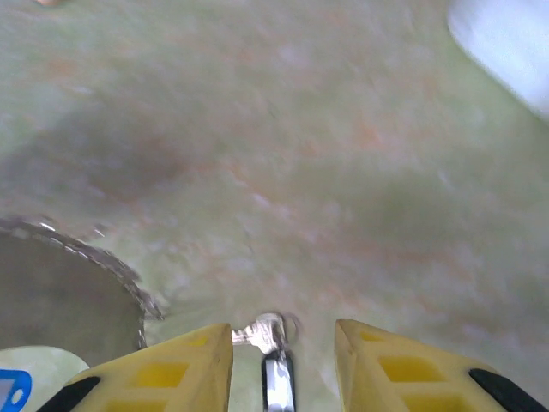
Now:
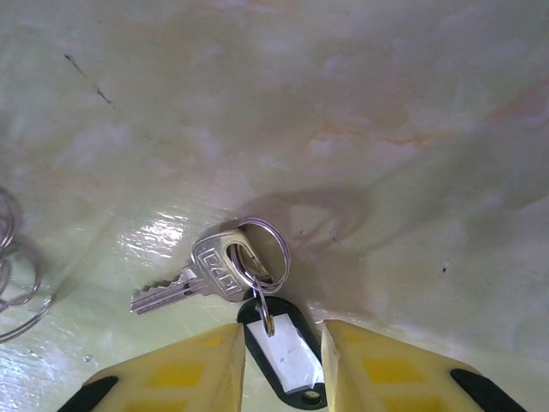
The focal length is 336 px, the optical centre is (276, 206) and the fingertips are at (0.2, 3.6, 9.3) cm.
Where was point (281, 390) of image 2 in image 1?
[266, 408]
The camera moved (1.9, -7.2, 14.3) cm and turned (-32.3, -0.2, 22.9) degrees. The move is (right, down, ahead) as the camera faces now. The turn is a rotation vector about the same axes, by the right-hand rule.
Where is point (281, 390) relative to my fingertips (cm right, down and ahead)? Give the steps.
Match in image 1: (266, 408)
Lens distortion: small
Without the rotation = (266, 408) rotated by (32.3, 0.2, -22.9) degrees = (302, 193)
Disparity in y = 193 - 390 = -197 px
Pixels from centre = 193 - 206 = -13 px
Depth = (focal length * move down - pixels from centre * move ahead) / disparity = (336 * (-7.2) - (-13) * 14.3) / (-197) = (-2419.2 - (-185.9)) / (-197) = -2233.3 / (-197) = 11.3 cm
Right of the camera = (x - centre x) * depth / focal length = (281 - 276) * 11.3 / 336 = 0.2 cm
Down from the camera = (y - centre y) * depth / focal length = (390 - 206) * 11.3 / 336 = 6.2 cm
Offset = (right, down, depth) - fingertips = (0.2, 6.2, 11.3) - (0.2, 3.6, 9.3) = (0.0, 2.6, 2.0) cm
If I closed now, would that point be between the fingertips? no
